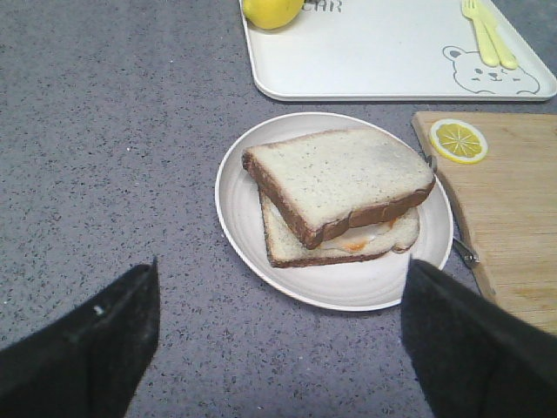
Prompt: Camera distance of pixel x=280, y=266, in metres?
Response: 0.324 m

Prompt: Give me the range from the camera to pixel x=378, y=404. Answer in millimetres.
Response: 285 mm

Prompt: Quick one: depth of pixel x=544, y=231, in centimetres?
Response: 37.9 cm

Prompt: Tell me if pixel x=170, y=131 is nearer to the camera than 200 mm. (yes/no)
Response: no

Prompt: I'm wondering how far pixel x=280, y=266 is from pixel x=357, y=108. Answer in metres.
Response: 0.220 m

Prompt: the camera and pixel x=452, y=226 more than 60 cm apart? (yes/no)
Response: no

